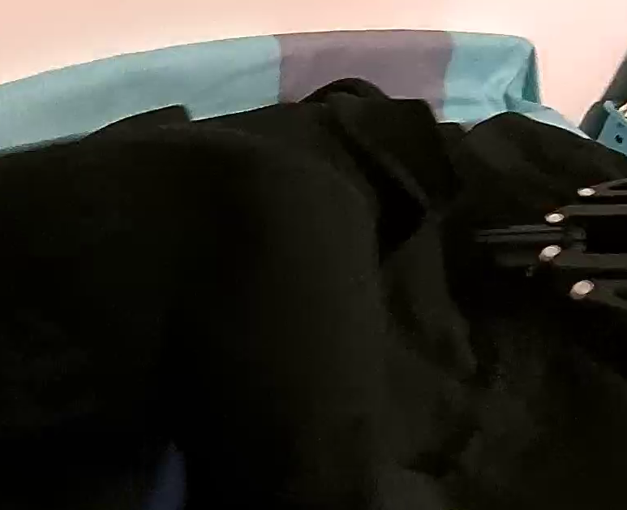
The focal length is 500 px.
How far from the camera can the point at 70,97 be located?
230mm

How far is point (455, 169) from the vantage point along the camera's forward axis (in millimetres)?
252

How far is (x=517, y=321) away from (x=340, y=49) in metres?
0.218

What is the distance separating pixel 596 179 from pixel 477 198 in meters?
0.068

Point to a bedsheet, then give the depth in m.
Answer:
(99, 92), 0.238 m

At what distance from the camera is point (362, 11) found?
0.321 m

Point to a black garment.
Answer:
[141, 303]

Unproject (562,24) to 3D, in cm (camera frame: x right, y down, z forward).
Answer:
(28.9, -26.9, 47.9)

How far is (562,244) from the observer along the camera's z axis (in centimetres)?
19.5

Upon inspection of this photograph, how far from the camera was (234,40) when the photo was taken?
279mm

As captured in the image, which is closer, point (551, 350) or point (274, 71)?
point (551, 350)

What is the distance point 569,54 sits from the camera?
538 millimetres

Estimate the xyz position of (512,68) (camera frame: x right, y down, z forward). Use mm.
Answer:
(200, -189, 448)

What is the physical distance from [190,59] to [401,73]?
0.567 ft

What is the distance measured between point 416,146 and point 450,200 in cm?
3.2

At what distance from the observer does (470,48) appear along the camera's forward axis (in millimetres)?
399

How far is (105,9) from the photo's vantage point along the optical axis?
21.9cm

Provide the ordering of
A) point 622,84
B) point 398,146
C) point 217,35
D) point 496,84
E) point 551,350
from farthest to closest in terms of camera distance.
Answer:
point 622,84
point 496,84
point 217,35
point 398,146
point 551,350

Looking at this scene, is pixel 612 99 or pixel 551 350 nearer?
pixel 551 350
